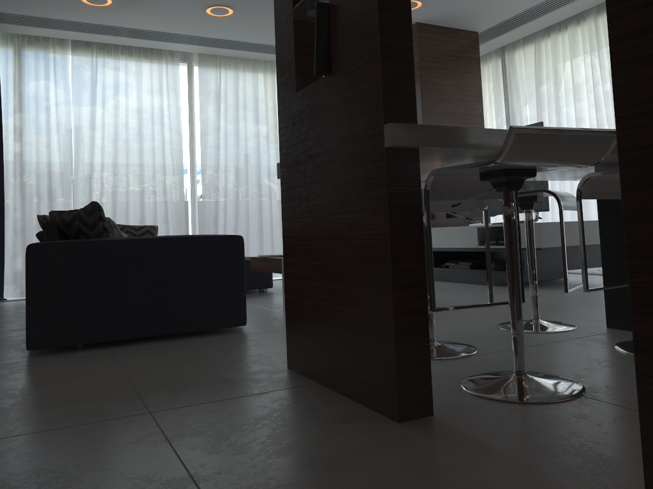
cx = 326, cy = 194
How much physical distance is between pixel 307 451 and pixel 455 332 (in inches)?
59.6

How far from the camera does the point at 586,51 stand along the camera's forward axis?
5593 millimetres

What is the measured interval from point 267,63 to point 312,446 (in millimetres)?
5845

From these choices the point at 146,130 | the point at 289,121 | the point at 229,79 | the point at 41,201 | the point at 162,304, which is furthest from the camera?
the point at 229,79

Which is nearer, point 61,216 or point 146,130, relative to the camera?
point 61,216

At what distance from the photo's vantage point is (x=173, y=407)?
1634mm

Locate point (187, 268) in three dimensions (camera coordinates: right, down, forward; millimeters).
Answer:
(-687, 367, 2788)

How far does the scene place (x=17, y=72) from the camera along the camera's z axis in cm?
550

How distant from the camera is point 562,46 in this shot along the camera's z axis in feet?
19.1

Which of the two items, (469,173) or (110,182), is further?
(110,182)

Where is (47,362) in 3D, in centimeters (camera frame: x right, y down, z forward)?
(-116, 70, 234)

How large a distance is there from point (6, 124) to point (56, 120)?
0.44m

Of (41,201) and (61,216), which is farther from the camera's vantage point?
(41,201)

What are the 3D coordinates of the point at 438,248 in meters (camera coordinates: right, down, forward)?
(1.04, 0.50, 5.22)

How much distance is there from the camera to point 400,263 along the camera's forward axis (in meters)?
1.45

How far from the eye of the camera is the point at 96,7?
4.93 m

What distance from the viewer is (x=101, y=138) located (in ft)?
19.1

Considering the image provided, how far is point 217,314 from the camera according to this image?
2835 millimetres

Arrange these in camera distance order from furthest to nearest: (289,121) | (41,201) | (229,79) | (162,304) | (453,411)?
(229,79)
(41,201)
(162,304)
(289,121)
(453,411)

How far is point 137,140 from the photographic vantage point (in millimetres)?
5963

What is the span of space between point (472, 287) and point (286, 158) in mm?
3018

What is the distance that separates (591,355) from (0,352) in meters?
2.55

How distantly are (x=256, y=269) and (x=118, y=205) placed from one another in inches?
96.4
